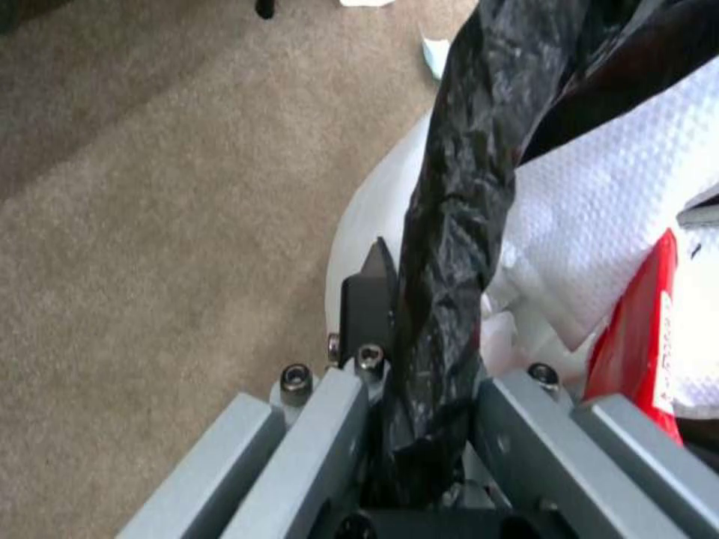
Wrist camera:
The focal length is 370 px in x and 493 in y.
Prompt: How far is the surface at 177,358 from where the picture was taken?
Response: About 35.6 cm

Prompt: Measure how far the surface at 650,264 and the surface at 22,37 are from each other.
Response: About 55.5 cm

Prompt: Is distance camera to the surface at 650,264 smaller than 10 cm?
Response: Nope

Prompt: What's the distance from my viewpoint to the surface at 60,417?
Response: About 31.2 cm

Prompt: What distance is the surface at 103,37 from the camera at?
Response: About 41.3 cm

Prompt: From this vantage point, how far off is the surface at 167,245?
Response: About 38.0 cm

